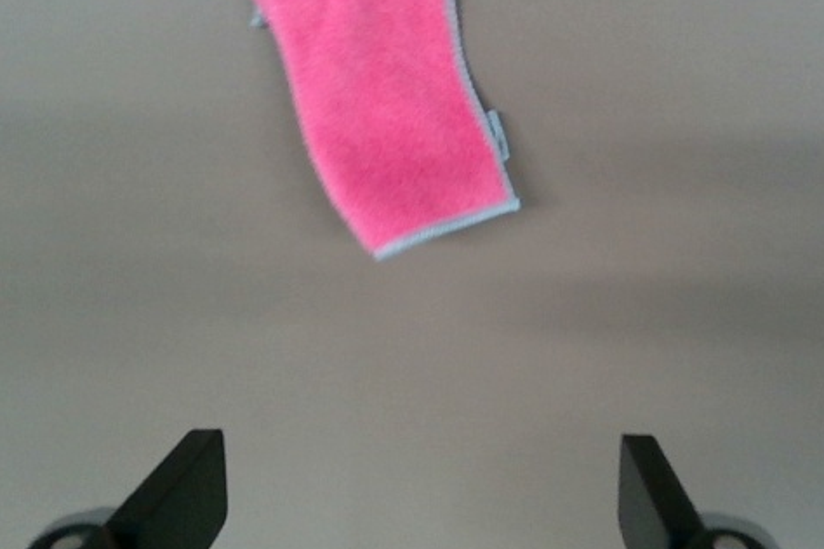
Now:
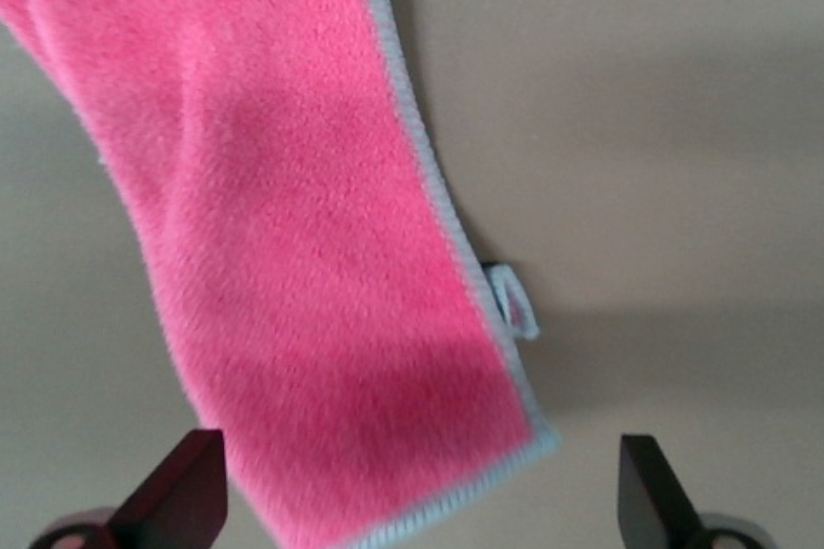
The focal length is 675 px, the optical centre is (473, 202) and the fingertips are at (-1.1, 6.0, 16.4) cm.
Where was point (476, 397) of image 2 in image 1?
[477, 173]
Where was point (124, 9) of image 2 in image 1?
out of view
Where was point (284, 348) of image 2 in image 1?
[369, 137]
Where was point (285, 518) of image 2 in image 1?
[371, 222]
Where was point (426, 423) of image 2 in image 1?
[451, 181]
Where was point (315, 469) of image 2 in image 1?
[387, 200]
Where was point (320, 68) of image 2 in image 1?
out of view
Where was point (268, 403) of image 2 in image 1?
[360, 166]
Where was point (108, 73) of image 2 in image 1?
out of view
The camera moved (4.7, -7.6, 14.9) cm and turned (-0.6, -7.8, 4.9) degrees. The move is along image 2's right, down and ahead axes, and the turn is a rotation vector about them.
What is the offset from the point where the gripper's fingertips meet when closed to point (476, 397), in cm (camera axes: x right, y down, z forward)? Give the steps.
Match in image 1: (477, 173)
Lens distortion: small
Without the rotation = (477, 173) rotated by (0.6, 7.8, -4.9) degrees = (567, 161)
Disparity in y = 161 - 397 = -236 px
Pixels from centre = 161 - 202 = -41 px
Depth = (focal length * move down - pixels from centre * move ahead) / disparity = (675 * (-7.6) - (-41) * 14.9) / (-236) = (-5130 - (-610.9)) / (-236) = -4519.1 / (-236) = 19.1 cm
Right of the camera = (x - centre x) * depth / focal length = (476 - 473) * 19.1 / 675 = 0.1 cm
Down from the camera = (y - centre y) * depth / focal length = (397 - 202) * 19.1 / 675 = 5.5 cm
Offset = (right, down, depth) - fingertips = (0.1, 5.5, 19.1) - (-1.1, 6.0, 16.4) = (1.2, -0.5, 2.7) cm
Is that point where the fingertips would close? no
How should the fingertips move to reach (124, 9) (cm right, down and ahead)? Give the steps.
Match in image 1: out of view, so can't triangulate
Depth: about 18.4 cm
Right of the camera = (x - centre x) * depth / focal length = (124 - 473) * 18.4 / 675 = -9.5 cm
Down from the camera = (y - centre y) * depth / focal length = (9 - 202) * 18.4 / 675 = -5.3 cm
Offset = (right, down, depth) - fingertips = (-9.5, -5.3, 18.4) - (-1.1, 6.0, 16.4) = (-8.4, -11.3, 2.0) cm
Is that point where the fingertips would close? no
